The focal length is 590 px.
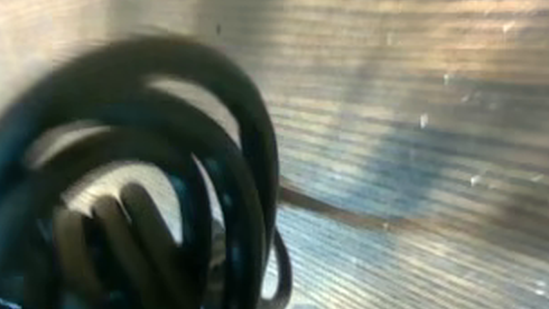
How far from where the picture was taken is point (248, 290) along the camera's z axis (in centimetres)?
11.3

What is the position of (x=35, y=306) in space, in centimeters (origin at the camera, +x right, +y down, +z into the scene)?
(-4.2, 2.7, 10.1)

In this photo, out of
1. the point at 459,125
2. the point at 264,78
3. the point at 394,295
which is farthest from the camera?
the point at 264,78

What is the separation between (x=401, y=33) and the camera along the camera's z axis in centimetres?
14.6

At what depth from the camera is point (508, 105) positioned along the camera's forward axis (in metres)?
0.126

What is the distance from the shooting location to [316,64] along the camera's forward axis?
17.8cm

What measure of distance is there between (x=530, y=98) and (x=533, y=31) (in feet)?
0.044

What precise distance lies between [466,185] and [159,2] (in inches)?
6.67

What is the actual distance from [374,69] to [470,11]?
0.113 ft

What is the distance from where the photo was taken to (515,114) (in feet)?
0.409

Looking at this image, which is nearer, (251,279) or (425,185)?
(251,279)

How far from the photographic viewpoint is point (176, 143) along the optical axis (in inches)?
4.23

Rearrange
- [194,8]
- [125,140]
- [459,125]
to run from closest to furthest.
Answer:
1. [125,140]
2. [459,125]
3. [194,8]

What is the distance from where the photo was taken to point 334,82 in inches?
6.82

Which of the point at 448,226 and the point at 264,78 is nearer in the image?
the point at 448,226

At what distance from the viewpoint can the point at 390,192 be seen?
165 mm

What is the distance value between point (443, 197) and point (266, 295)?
122mm

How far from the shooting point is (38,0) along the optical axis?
443 mm

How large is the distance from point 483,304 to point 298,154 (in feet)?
0.261

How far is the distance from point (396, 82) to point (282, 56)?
2.03 inches

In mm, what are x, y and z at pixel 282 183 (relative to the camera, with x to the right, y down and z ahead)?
(3, 11, 214)

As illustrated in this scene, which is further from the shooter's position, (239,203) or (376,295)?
(376,295)

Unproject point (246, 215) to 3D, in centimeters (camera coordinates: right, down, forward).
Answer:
(-0.5, 1.2, 11.2)
